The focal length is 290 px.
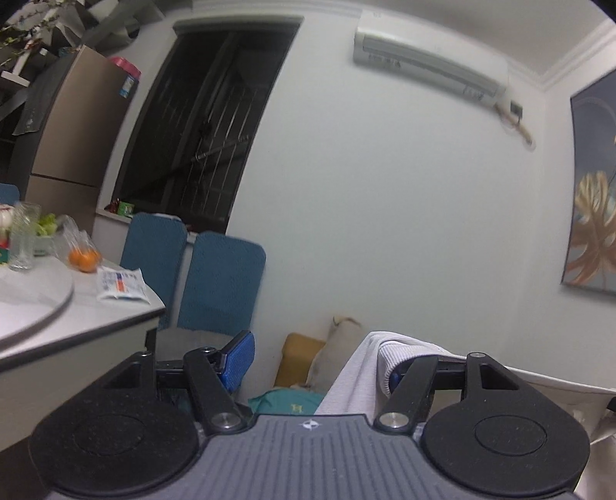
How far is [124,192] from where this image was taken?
1.484m

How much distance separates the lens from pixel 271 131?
49.88 inches

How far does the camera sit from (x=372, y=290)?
4.153 feet

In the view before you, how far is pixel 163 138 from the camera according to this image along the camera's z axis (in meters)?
1.431

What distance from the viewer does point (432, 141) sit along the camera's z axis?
1182 mm

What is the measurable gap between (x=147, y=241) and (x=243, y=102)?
924 millimetres

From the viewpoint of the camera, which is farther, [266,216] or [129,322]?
[266,216]

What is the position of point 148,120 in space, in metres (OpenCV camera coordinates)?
(-1.042, -0.959, 1.434)

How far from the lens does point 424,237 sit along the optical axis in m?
1.224

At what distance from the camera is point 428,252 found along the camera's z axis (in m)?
1.226

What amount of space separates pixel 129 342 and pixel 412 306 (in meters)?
1.129

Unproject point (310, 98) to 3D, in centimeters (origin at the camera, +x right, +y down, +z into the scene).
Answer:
(-0.1, -84.2, 122.8)

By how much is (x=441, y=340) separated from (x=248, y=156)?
128.8 centimetres

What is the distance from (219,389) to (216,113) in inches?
67.73

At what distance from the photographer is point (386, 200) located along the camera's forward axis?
1.231 m

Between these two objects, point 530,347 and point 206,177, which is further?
point 206,177

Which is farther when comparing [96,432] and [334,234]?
[334,234]
